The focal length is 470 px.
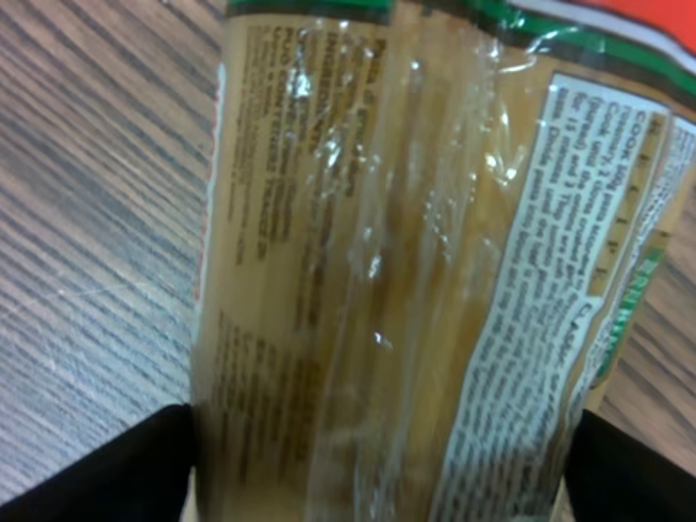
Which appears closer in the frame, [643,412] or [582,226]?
[582,226]

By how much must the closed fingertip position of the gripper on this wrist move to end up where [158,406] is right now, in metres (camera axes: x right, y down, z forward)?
(-0.050, -0.001, 0.016)

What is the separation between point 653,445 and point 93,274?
0.434 feet

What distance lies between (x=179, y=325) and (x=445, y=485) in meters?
0.064

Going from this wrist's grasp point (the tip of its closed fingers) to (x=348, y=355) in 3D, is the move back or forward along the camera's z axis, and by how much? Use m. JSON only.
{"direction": "back", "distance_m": 0.023}

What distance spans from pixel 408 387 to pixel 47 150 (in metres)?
0.085

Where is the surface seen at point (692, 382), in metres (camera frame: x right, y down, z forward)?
(0.078, 0.028, 0.101)

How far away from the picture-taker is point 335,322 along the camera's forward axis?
0.233ft

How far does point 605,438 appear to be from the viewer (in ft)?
0.248

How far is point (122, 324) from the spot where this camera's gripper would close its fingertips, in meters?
0.060

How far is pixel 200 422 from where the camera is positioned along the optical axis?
3.36 inches

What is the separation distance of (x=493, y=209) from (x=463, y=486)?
45mm

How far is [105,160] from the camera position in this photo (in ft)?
0.318

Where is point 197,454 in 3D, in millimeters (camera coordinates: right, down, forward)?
(-27, 36, 89)

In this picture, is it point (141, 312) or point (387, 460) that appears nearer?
point (387, 460)

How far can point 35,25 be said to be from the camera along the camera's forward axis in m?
0.092

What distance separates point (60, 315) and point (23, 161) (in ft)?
0.108

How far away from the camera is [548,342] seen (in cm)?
7.1

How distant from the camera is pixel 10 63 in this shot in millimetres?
94

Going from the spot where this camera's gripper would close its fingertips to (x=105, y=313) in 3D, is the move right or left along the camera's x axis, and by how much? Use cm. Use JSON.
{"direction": "left", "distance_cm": 5.9}

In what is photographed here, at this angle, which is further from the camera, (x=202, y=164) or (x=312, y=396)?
(x=202, y=164)

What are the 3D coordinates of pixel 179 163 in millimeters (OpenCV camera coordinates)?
(-33, -20, 96)

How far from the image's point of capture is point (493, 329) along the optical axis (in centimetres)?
7.0

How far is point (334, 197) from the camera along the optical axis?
68 mm

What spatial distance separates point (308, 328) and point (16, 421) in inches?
3.42
